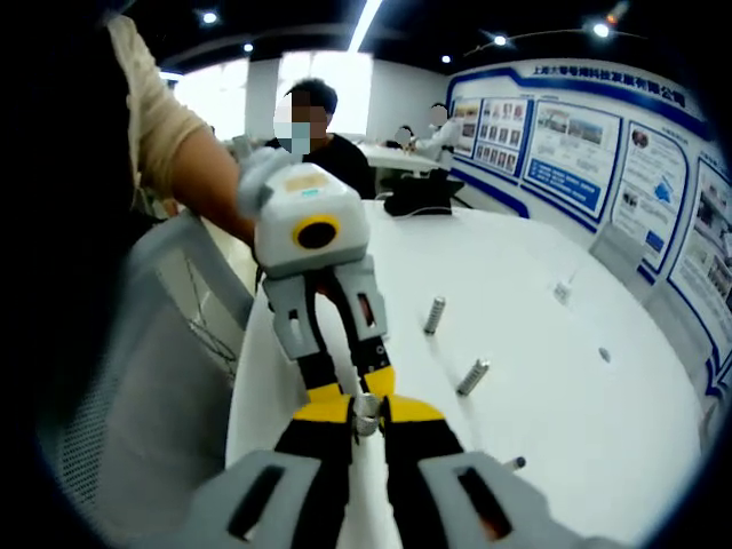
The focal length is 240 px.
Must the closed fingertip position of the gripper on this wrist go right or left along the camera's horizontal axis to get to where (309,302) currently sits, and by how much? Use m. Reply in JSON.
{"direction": "left", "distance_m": 0.048}

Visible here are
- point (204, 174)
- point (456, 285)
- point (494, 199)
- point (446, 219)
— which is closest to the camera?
point (204, 174)

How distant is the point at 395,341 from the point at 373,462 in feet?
0.505

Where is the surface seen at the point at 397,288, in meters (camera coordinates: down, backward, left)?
(0.010, -0.383, -0.044)

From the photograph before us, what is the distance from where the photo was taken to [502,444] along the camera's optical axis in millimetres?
182

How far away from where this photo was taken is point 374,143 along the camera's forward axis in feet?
11.326

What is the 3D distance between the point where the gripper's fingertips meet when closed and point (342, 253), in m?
0.092

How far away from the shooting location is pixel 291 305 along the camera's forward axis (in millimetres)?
159

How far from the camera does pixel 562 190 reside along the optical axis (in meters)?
1.704

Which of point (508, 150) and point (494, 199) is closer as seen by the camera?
point (508, 150)

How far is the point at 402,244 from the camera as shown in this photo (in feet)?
1.683

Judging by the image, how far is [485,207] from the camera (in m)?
3.074

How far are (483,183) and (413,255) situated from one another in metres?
3.315

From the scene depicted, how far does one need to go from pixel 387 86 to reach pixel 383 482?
5.014 metres

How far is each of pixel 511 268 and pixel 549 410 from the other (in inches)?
13.91

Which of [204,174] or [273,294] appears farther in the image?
[204,174]

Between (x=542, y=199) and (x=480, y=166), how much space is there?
1336 millimetres

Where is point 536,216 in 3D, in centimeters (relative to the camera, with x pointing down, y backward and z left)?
(-73.2, -213.9, -185.8)

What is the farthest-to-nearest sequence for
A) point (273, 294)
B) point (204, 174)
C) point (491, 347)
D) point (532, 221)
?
point (532, 221), point (491, 347), point (204, 174), point (273, 294)

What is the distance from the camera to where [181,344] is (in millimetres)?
201

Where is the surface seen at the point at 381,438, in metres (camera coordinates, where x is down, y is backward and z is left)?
(0.146, -0.192, -0.011)

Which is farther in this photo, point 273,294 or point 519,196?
point 519,196

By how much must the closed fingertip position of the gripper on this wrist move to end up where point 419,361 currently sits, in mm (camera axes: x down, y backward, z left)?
(33, -146, -54)

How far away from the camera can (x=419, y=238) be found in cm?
55.1

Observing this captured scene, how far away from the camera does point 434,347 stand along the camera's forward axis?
0.291 meters

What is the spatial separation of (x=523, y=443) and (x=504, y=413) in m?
0.045

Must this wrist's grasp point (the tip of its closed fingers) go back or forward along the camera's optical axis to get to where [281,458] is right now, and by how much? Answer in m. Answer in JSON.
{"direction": "back", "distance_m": 0.075}
